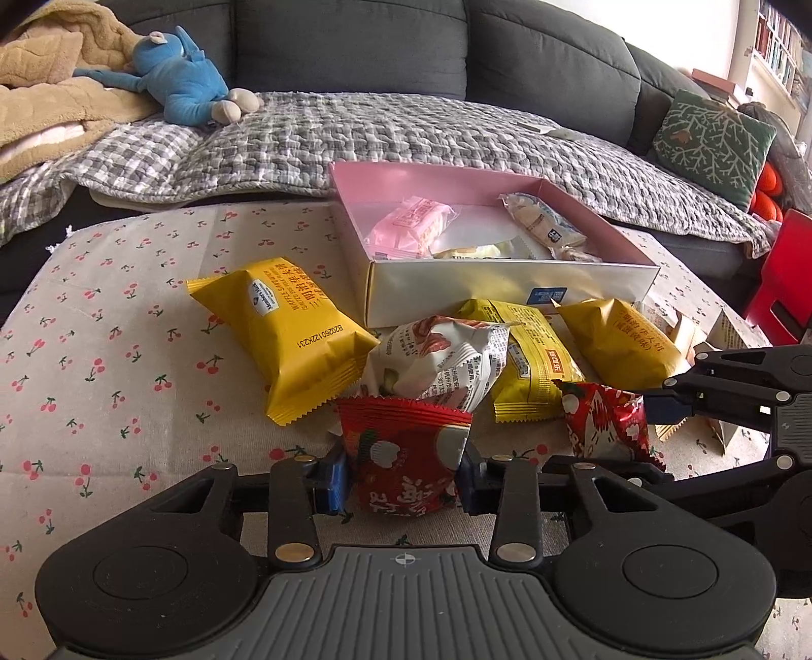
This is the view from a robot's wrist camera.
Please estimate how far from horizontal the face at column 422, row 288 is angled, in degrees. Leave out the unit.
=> 90
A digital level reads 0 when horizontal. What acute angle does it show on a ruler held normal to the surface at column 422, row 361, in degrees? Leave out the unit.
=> 52
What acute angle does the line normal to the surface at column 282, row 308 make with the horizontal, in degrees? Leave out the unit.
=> 79
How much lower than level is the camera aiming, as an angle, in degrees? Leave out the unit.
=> 41
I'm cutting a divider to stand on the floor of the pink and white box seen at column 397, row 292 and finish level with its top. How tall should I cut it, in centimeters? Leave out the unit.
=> 4.7
